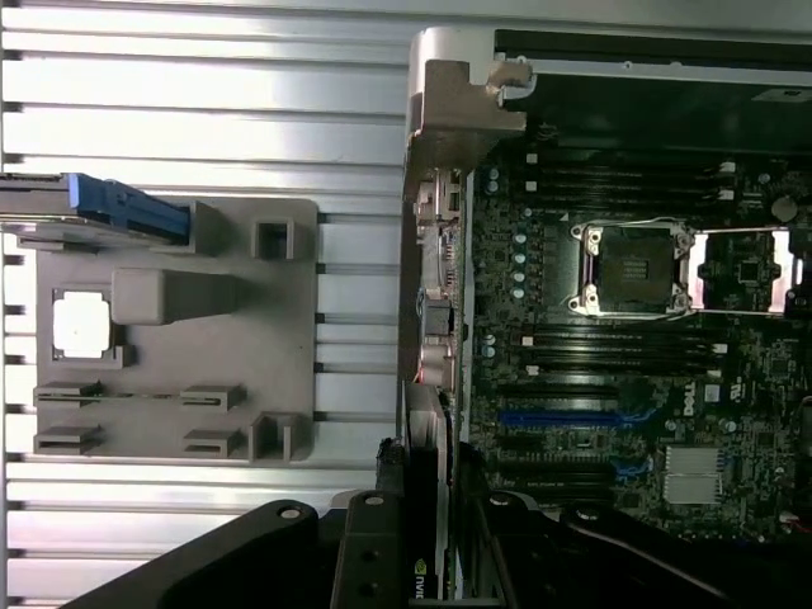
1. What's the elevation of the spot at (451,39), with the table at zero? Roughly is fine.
It's 166mm up.
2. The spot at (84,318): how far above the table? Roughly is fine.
Its height is 24mm.
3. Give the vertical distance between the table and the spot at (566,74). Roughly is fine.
It's 162mm up.
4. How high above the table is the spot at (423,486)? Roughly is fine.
Its height is 264mm.
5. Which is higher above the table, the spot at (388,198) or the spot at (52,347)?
The spot at (52,347) is higher.
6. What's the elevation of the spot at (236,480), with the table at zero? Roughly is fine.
Its height is 0mm.
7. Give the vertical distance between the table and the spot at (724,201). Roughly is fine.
It's 23mm up.
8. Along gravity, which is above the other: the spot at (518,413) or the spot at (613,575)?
The spot at (613,575) is higher.
